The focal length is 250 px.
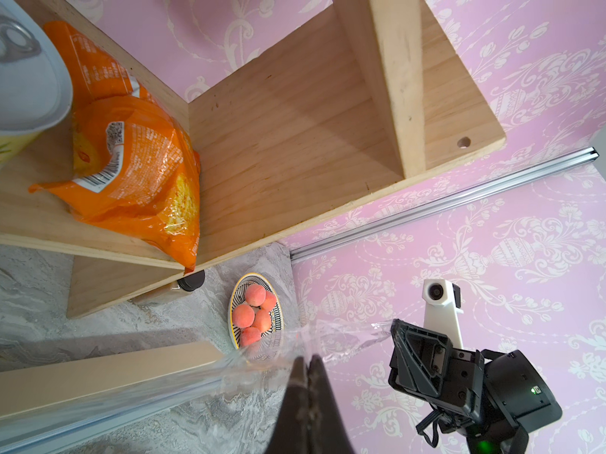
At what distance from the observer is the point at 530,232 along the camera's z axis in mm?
710

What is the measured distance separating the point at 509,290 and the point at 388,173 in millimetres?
752

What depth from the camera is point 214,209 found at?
25.7 centimetres

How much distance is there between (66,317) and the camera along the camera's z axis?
0.324 metres

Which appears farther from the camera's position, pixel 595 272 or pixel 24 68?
pixel 595 272

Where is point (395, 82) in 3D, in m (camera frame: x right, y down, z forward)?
(0.038, -0.055, 0.101)

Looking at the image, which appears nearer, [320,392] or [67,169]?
[320,392]

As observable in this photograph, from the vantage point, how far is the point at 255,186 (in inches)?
9.43

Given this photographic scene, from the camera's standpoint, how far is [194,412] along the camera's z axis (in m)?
0.431

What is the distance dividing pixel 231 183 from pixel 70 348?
285mm

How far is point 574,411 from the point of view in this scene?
1.894 feet

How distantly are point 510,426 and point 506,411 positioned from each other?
24 millimetres

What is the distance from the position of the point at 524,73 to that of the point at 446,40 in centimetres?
40.5

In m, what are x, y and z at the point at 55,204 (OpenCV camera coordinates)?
(-0.155, -0.014, 0.164)

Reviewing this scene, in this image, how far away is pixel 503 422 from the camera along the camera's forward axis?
0.314 m

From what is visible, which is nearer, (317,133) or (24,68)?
(24,68)

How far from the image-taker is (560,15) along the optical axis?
0.363 metres

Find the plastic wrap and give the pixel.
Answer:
(263, 369)
